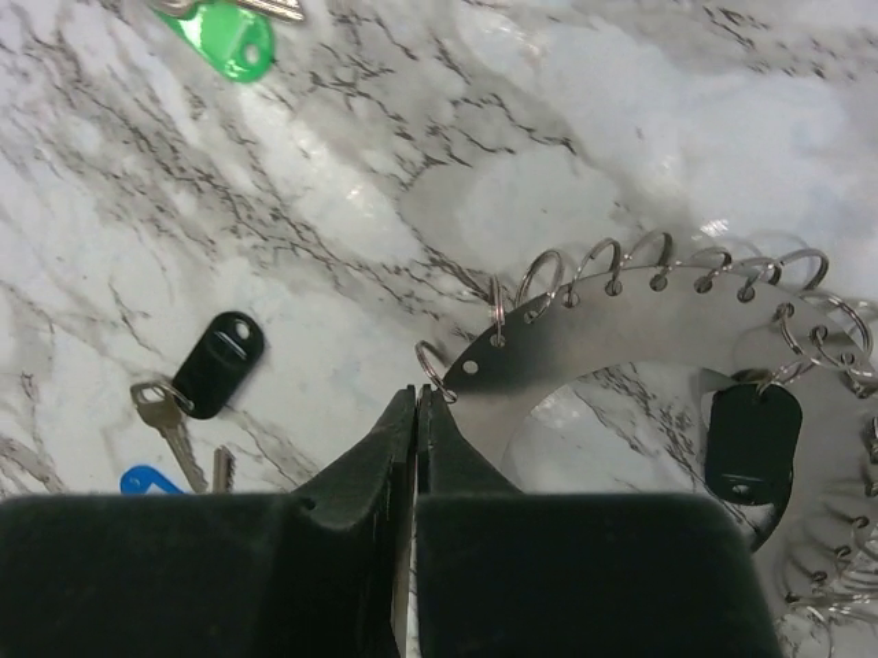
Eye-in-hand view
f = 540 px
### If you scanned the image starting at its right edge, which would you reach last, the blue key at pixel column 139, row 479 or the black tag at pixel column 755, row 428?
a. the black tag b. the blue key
b

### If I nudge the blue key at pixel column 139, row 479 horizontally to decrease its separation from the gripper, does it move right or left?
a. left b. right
b

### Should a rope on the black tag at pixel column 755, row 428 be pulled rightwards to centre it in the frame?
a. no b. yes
a

